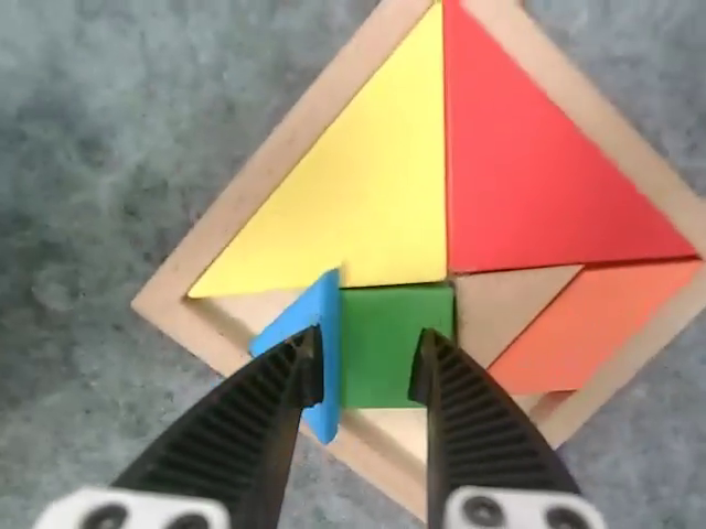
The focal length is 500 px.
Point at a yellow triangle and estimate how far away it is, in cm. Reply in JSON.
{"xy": [359, 208], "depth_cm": 13.0}
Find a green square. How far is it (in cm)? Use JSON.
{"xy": [386, 319], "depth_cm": 13.5}
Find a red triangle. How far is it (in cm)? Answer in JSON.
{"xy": [537, 198], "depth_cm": 13.0}
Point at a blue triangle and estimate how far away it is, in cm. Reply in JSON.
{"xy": [317, 305], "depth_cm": 12.7}
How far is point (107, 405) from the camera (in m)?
0.14
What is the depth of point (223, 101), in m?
0.13
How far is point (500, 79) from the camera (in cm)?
12.3
